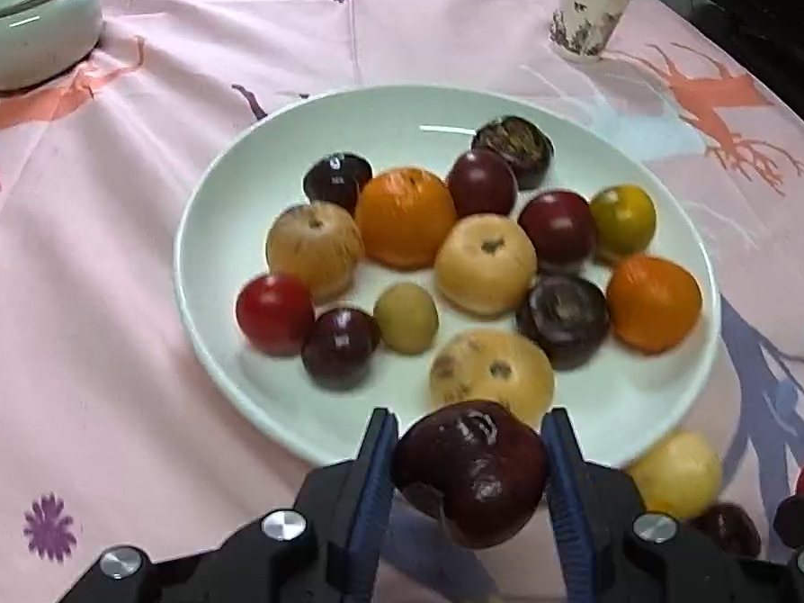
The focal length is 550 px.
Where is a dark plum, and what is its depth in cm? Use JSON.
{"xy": [472, 472], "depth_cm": 10.4}
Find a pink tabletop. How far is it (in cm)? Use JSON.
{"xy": [18, 359], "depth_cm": 19.1}
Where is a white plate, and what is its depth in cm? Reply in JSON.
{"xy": [234, 341], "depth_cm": 20.6}
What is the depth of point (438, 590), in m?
0.171
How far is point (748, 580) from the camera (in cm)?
6.8
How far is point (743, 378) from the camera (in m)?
0.257
